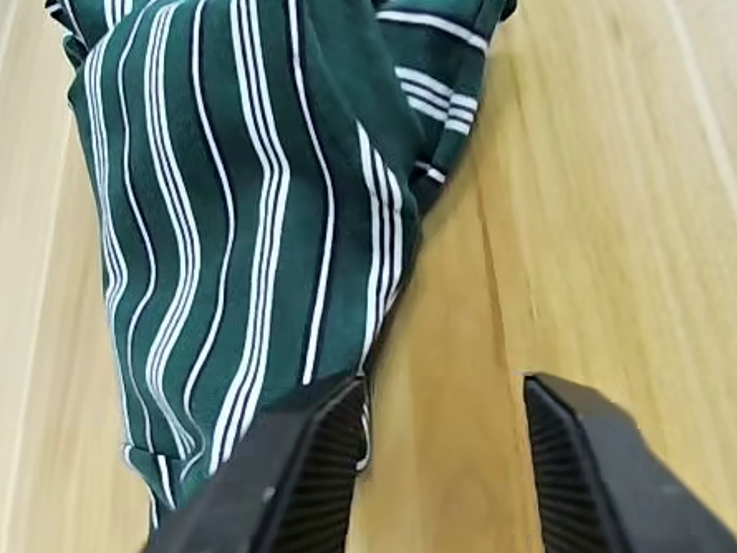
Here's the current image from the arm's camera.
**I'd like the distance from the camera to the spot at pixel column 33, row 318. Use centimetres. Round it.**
Close to 30 centimetres.

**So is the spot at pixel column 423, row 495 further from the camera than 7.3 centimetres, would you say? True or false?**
true

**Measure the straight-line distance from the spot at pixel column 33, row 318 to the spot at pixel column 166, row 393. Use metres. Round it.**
About 0.17 metres apart.

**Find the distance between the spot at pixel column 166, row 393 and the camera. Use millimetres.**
174 millimetres.

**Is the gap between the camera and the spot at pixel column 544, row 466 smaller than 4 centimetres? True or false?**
false

